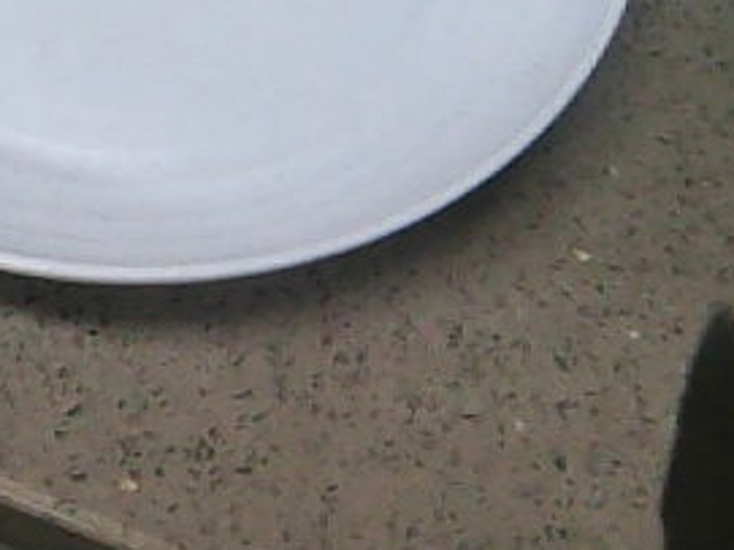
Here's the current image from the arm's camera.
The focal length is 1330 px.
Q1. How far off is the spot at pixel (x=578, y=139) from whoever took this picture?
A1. 30 centimeters

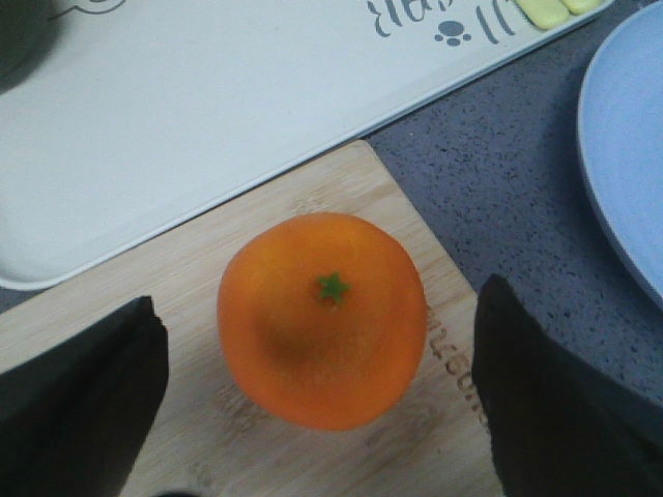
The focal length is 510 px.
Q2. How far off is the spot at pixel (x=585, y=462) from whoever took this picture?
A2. 7 centimeters

